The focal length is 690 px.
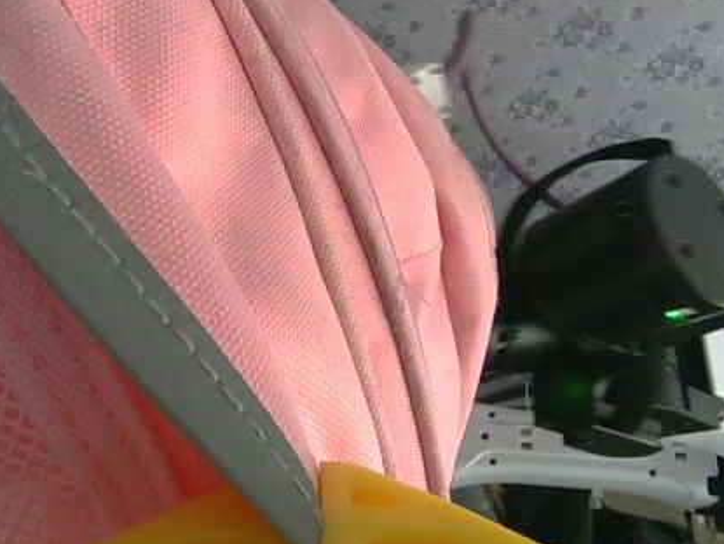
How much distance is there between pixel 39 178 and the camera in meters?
0.070

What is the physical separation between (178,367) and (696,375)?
1.021ft

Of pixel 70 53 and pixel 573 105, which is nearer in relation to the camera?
pixel 70 53

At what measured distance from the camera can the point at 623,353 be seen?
0.282m

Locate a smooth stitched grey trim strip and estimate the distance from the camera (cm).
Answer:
[39, 225], 6.9 cm

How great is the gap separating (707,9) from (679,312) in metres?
0.484

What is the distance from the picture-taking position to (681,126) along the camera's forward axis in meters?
0.671

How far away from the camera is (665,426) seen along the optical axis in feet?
1.037

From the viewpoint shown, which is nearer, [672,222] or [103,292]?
[103,292]

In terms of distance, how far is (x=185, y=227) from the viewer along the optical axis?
3.61 inches

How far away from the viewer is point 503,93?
0.696 metres

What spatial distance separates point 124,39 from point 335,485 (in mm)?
75

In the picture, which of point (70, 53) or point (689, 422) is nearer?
point (70, 53)

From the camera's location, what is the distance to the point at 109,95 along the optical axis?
0.297 ft

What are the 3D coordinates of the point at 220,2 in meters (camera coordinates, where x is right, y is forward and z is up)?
(-0.026, 0.121, 0.049)

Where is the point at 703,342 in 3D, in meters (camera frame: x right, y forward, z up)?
(0.162, 0.340, -0.033)

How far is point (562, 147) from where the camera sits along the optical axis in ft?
2.345

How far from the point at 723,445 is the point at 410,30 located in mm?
470
